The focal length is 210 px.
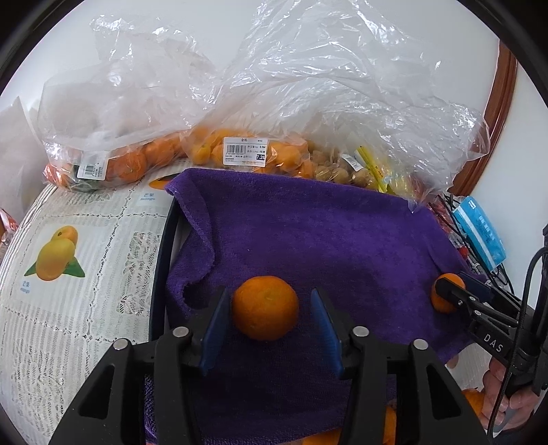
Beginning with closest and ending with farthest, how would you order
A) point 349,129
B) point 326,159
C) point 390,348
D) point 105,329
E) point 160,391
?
1. point 160,391
2. point 390,348
3. point 105,329
4. point 349,129
5. point 326,159

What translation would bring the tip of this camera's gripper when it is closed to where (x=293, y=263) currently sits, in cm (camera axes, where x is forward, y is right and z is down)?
(4.3, 1.9, -1.3)

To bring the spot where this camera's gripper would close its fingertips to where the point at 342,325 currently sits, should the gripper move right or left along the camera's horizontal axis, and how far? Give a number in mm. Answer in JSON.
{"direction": "right", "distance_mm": 30}

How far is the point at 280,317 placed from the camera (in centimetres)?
11.0

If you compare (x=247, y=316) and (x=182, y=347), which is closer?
(x=182, y=347)

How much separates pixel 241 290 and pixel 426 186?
23.9 cm

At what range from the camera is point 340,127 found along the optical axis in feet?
0.743

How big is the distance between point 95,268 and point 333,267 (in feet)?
0.674

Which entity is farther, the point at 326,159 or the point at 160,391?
the point at 326,159

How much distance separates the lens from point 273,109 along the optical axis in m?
0.196

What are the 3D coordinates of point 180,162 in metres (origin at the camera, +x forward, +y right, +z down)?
(0.248, -0.119, -0.100)

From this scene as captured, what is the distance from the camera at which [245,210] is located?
0.201 meters

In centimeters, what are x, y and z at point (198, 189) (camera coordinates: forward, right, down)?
(17.8, -6.4, -4.3)

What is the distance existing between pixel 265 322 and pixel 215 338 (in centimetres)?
3.3

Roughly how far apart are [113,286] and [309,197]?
202mm

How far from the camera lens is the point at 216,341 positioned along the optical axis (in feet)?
0.271

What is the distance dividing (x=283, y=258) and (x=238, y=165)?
0.455 feet

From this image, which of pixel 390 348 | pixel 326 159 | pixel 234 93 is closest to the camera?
pixel 390 348

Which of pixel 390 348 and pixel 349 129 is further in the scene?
pixel 349 129

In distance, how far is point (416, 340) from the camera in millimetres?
63

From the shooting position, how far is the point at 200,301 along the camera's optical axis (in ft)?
0.426

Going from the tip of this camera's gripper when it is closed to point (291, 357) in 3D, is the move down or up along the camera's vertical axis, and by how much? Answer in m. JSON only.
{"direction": "down", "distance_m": 0.043}

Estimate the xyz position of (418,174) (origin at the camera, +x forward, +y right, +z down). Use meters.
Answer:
(0.197, 0.176, -0.076)

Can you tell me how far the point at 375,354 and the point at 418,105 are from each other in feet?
0.439

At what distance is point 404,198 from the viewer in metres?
0.246

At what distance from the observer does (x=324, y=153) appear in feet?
0.885

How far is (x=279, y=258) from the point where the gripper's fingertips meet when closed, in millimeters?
47
